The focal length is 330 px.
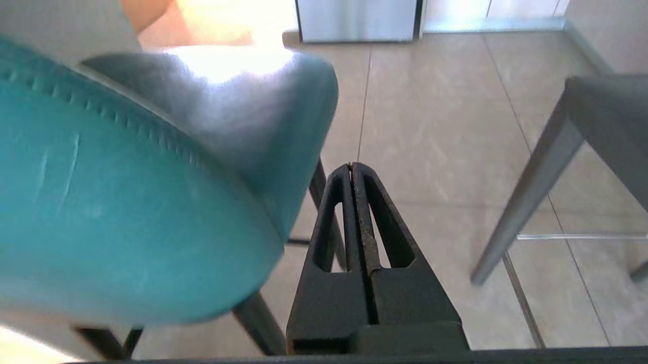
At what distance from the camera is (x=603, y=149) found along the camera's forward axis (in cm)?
39.0

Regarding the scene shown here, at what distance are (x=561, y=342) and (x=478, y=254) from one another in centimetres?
26.0

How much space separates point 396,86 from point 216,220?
1.432m

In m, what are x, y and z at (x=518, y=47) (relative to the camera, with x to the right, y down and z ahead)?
(0.978, -0.697, 1.652)

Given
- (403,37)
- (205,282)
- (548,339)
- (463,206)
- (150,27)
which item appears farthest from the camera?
(150,27)

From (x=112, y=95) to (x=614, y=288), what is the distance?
1086 mm

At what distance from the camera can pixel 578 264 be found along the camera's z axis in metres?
0.849

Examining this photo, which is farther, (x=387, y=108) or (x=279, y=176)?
(x=387, y=108)

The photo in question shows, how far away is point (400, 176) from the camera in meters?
1.117

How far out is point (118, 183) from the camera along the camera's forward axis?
5.51 inches

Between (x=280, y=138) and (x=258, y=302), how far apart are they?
19.7cm

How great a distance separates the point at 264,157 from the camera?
30.2 centimetres

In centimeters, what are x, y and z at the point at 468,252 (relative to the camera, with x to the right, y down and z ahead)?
(39.1, 19.4, 90.0)

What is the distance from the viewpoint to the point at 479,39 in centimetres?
173.9

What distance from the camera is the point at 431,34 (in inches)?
71.26

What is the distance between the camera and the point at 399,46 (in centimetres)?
177.2

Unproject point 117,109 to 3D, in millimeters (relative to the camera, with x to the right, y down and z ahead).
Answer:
(-83, -29, 125)

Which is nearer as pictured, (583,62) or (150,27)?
(583,62)

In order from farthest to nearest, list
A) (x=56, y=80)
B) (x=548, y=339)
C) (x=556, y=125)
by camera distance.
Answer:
1. (x=548, y=339)
2. (x=556, y=125)
3. (x=56, y=80)

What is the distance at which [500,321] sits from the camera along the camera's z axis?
767mm

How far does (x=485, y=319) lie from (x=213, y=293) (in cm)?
73.6

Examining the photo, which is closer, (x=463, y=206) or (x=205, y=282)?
(x=205, y=282)

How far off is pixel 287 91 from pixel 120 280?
26.3cm
